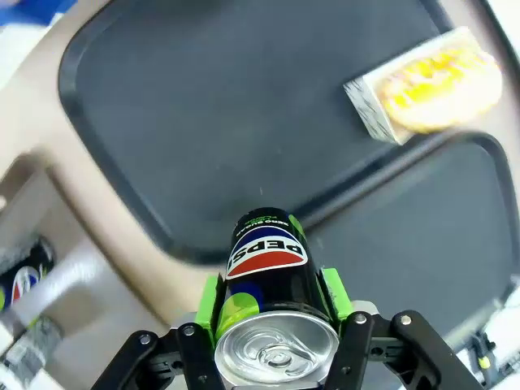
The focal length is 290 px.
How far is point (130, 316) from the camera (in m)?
0.29
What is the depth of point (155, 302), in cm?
28.7
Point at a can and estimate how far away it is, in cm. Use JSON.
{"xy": [277, 336], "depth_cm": 10.1}
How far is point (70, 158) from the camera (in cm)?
24.5
